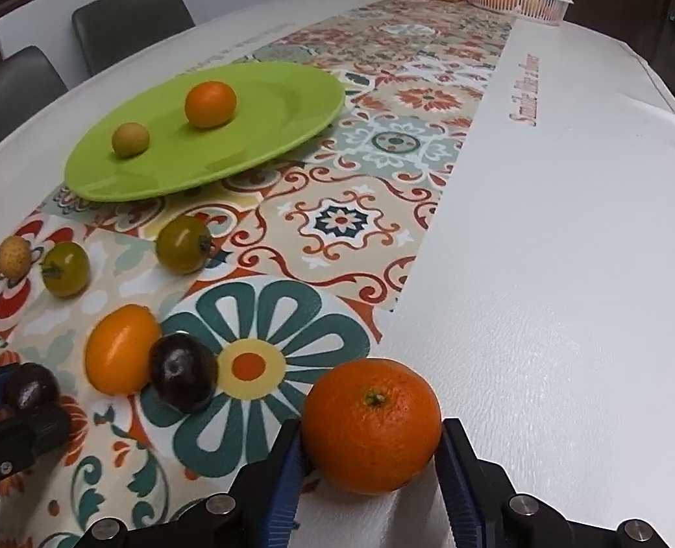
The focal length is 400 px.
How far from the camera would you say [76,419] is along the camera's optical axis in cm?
13.5

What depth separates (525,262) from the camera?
0.180 meters

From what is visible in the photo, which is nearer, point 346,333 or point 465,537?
point 465,537

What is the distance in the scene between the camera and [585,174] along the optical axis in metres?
0.238

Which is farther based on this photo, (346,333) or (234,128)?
(234,128)

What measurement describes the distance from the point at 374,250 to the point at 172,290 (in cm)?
9.8

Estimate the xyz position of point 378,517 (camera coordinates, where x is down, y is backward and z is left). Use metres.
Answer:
(0.076, -0.109, -0.012)

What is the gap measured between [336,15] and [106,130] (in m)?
0.486

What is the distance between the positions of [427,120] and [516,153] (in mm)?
72

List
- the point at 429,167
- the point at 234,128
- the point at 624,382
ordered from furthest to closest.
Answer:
the point at 234,128 → the point at 429,167 → the point at 624,382

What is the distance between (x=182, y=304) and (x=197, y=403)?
58 millimetres

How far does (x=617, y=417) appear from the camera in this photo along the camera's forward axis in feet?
0.404

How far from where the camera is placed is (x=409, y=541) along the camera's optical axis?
103mm

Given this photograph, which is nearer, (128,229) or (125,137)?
(128,229)

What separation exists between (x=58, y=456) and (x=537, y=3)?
1.034 meters

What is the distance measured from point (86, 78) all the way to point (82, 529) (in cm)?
118.5

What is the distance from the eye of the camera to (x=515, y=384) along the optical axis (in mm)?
138

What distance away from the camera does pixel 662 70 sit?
0.494m

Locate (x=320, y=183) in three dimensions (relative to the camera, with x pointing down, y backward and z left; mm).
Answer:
(-53, -228, 10)

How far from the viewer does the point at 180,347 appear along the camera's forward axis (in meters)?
0.129

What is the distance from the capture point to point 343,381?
0.108 metres

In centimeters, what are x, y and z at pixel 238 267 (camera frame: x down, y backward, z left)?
(-0.4, -18.6, 4.7)

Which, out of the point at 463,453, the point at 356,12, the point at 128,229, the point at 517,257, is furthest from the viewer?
the point at 356,12
